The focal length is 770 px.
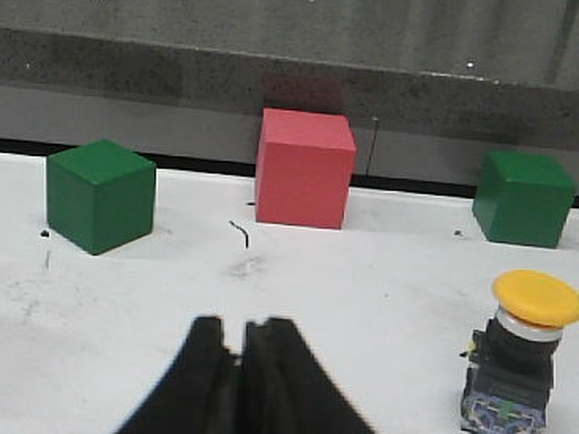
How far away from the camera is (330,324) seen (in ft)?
1.419

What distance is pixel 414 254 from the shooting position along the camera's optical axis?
0.514 metres

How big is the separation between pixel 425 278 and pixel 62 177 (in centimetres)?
23.1

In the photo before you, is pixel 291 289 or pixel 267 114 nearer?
pixel 291 289

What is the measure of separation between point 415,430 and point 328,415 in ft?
0.965

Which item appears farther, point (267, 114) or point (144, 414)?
point (267, 114)

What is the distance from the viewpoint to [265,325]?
0.388 ft

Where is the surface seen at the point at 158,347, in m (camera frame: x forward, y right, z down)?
(0.394, -0.067, 0.067)

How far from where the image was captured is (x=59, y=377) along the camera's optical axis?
1.197 feet

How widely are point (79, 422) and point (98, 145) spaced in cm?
19.5

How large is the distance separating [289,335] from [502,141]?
495mm

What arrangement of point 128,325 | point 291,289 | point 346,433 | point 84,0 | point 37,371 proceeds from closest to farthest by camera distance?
point 346,433
point 37,371
point 128,325
point 291,289
point 84,0

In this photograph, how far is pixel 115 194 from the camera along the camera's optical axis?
1.483 ft

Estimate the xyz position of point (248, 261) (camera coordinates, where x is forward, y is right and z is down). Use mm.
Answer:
(480, -26, 27)

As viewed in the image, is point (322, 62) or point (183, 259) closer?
point (183, 259)

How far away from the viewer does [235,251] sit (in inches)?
19.18

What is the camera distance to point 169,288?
44.3 centimetres

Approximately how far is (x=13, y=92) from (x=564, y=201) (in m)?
0.391

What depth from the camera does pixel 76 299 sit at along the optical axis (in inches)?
16.58

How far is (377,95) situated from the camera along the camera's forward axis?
557 mm

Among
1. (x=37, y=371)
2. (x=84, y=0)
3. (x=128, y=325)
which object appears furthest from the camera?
(x=84, y=0)

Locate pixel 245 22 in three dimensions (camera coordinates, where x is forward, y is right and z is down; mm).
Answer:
(611, -35, -154)

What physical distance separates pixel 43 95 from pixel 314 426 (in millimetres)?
511
